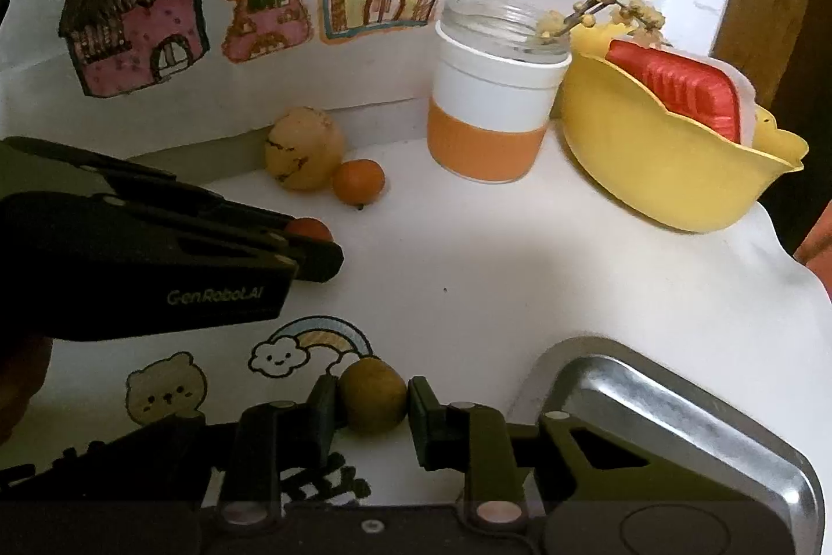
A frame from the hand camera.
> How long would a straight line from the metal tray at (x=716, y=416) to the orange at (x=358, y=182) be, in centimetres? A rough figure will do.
Roughly 23 cm.
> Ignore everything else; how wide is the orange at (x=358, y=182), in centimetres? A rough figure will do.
Best guess: 3 cm.
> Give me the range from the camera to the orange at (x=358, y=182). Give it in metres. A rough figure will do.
Maybe 0.24 m.
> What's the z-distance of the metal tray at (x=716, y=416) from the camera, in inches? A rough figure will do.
It's roughly 6 in from the lens.
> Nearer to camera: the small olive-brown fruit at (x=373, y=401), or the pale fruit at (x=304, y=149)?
It's the small olive-brown fruit.
